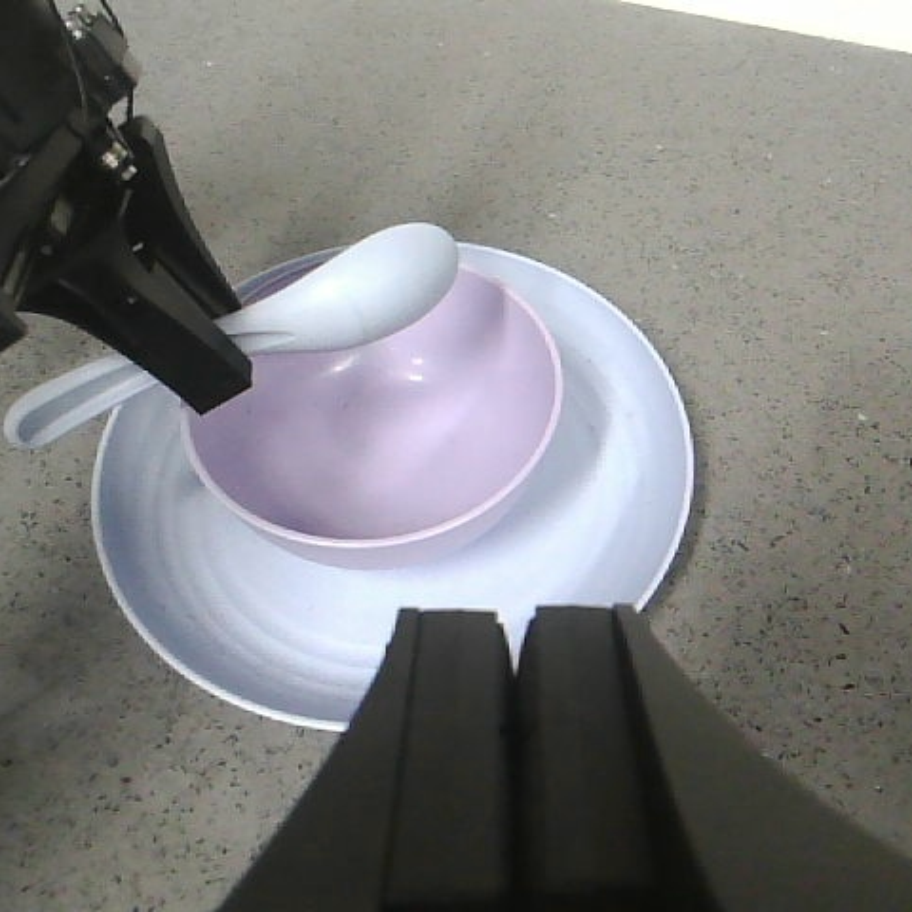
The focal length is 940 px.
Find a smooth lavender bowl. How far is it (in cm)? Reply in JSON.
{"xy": [377, 455], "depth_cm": 37.5}
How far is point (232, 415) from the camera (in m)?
0.351
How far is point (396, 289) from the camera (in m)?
0.303
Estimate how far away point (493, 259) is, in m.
0.422
